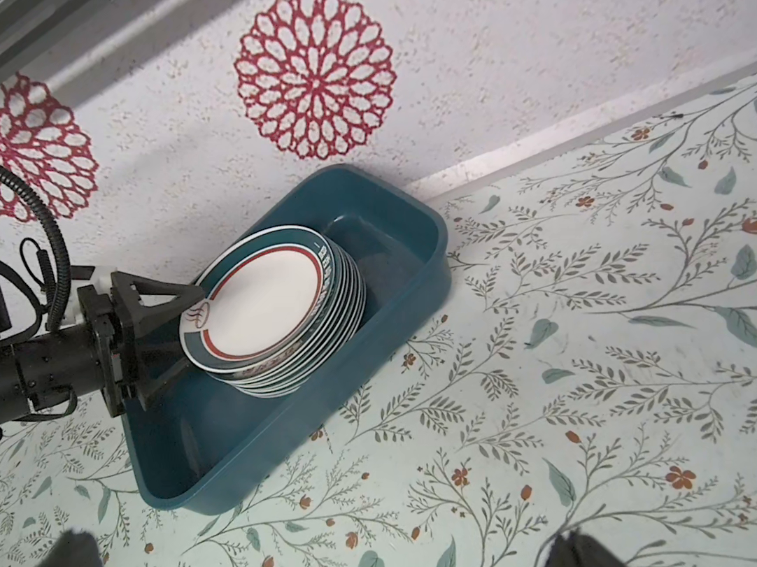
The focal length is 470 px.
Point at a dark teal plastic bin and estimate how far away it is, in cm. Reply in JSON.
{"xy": [210, 438], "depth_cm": 49.6}
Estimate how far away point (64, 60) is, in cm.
48.5
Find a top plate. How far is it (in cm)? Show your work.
Location: (266, 284)
Opposite edges: (182, 347), (329, 247)
Span in the image = sqrt((329 - 182)**2 + (347 - 247)**2) = 178 px
Physical span ~ 18.5 cm
Distance from the camera = focal length * physical span / span in the image = 470 * 18.5 / 178 = 48.8 cm
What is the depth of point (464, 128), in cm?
54.3
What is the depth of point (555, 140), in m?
0.53
